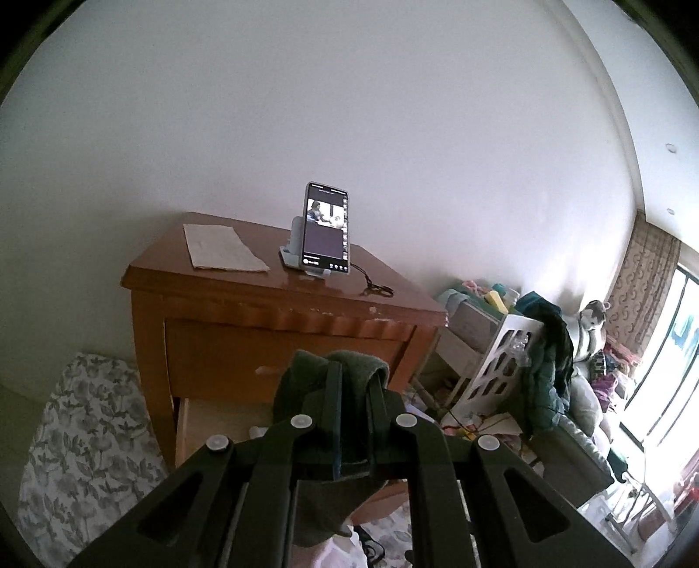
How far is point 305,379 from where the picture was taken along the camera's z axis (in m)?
0.12

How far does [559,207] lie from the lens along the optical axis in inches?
40.54

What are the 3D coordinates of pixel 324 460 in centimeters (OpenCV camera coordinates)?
(-0.7, 4.5, 6.5)

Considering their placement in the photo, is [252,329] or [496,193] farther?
[496,193]

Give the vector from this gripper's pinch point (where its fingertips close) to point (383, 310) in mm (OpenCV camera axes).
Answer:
(50, -20, 241)

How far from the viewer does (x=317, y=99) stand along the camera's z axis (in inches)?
20.92

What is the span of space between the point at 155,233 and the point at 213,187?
194 millimetres

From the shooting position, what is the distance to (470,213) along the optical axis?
84.3 cm

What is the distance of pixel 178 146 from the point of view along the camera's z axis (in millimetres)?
467

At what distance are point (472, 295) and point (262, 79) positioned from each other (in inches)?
35.81

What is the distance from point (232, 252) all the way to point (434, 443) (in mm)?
372

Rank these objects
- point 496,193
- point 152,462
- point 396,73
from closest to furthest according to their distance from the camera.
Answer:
1. point 152,462
2. point 396,73
3. point 496,193

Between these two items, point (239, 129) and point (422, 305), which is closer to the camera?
point (422, 305)

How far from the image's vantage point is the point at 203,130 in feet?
1.56

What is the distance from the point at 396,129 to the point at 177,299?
0.68m

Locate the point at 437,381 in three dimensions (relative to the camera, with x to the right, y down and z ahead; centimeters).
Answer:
(40.4, 36.9, 112.8)

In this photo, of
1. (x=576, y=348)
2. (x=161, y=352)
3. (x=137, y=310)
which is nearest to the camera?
(x=137, y=310)

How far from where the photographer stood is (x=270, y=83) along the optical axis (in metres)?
0.47

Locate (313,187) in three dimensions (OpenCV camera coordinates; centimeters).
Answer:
(-5.6, -18.4, 41.0)

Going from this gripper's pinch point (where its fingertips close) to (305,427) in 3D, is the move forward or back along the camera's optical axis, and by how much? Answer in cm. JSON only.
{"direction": "back", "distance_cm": 5.6}

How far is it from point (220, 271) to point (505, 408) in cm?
118.6

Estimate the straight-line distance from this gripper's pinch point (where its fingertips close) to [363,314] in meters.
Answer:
0.23

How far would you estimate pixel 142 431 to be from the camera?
18.04 inches

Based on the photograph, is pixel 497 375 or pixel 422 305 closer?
pixel 422 305

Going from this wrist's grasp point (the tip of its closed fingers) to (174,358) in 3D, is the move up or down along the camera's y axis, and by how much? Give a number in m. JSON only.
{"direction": "down", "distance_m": 0.048}

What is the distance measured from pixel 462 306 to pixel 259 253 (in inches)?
27.31

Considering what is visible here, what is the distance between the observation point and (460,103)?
25.24 inches
